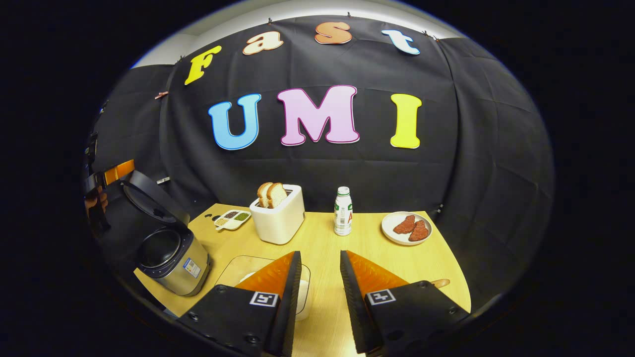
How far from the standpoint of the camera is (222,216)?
0.674 meters

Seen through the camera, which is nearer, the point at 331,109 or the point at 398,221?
the point at 398,221

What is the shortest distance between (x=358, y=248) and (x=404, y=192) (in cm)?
50.7

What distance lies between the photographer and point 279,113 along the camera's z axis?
0.710 metres

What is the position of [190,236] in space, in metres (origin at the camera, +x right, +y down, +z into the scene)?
(-0.359, 0.168, 0.313)

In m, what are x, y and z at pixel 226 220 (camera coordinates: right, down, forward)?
(-0.431, 0.198, 0.640)

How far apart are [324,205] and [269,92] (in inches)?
29.78

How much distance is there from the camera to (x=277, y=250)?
0.510m

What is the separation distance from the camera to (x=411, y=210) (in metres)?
0.856

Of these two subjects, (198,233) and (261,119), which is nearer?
(198,233)

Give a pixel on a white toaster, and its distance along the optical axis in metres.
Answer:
[278, 213], 0.486 metres

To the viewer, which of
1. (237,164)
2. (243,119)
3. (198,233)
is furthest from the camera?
(237,164)

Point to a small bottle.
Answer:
(342, 210)

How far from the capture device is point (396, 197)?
2.724 ft

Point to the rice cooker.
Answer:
[171, 253]

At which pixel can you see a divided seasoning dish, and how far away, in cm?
(231,219), 65.1 cm

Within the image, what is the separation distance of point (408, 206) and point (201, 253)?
3.378ft

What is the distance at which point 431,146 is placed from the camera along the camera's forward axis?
70.1 cm

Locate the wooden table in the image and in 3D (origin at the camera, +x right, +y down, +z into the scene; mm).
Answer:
(327,238), at (34, 238, 576)

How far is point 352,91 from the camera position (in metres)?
0.647

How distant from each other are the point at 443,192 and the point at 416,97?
0.671m

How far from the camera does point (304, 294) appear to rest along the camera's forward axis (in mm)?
310

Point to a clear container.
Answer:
(248, 269)
